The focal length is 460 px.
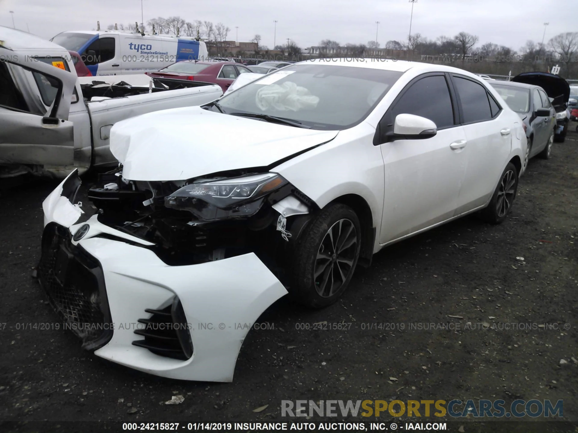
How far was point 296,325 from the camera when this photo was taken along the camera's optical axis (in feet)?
9.82

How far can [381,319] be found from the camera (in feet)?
10.5

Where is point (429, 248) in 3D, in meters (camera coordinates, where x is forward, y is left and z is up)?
(4.51, -1.38, -0.31)

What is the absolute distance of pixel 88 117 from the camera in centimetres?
546

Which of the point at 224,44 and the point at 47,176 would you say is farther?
the point at 224,44

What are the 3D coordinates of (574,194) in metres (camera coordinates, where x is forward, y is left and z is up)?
(7.14, -4.43, 0.34)

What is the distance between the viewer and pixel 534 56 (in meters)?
34.3

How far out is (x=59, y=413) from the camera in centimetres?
217

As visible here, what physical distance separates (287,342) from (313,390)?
436mm

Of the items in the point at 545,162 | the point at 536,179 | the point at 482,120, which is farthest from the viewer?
the point at 545,162

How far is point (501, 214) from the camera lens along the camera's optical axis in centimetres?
520

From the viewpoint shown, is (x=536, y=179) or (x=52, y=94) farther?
(x=536, y=179)

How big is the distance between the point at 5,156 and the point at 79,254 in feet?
8.99

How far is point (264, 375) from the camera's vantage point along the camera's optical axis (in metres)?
2.53

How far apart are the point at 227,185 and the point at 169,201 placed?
0.32 metres

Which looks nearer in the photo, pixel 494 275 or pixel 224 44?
pixel 494 275

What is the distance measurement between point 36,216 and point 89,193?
1.99 m

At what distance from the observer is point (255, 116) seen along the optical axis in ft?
11.3

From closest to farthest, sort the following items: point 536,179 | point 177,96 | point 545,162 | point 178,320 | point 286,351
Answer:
point 178,320 < point 286,351 < point 177,96 < point 536,179 < point 545,162

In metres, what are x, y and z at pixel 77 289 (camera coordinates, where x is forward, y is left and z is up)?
(2.49, 1.14, -0.39)

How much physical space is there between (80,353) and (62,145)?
9.39 feet

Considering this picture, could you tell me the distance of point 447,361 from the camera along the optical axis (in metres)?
2.79

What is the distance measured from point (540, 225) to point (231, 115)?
406 cm
